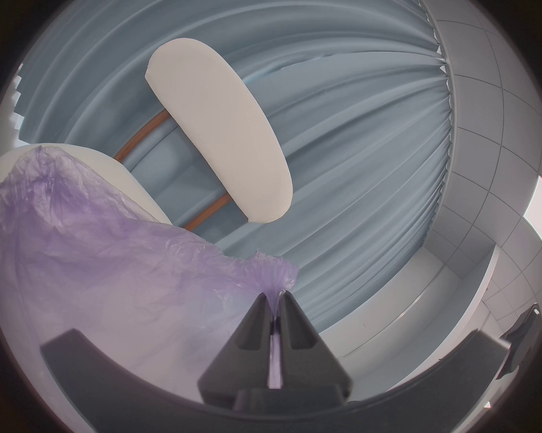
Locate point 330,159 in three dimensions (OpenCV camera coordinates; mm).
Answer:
(214, -205, 480)

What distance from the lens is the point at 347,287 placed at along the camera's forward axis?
1235 mm

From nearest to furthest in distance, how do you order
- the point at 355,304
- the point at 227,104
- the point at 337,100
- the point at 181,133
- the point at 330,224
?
the point at 227,104 → the point at 181,133 → the point at 337,100 → the point at 330,224 → the point at 355,304

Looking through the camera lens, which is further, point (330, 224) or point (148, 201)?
point (330, 224)

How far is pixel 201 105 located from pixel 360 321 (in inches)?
121.51

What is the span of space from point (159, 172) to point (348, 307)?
2482 mm

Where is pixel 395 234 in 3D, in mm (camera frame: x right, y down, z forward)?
(1074, 146, 1018)

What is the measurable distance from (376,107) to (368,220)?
2.010 ft

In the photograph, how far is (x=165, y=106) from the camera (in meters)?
0.25

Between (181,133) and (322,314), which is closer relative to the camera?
(181,133)

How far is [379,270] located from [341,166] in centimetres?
152.8

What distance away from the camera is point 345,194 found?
1.925 feet

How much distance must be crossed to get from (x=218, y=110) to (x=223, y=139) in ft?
0.23

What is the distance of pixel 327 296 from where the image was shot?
116.4 centimetres

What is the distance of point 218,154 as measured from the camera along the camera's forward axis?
1.127ft

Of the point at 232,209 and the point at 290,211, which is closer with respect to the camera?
the point at 232,209

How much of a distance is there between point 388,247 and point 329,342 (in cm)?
206.9

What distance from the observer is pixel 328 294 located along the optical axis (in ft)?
3.77

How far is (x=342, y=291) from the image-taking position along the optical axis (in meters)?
1.24

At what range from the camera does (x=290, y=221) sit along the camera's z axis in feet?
1.99

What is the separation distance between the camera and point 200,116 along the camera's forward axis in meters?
0.28

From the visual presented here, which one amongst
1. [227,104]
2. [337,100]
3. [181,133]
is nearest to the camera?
[227,104]

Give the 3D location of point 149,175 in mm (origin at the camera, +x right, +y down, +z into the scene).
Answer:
(-391, -135, 378)
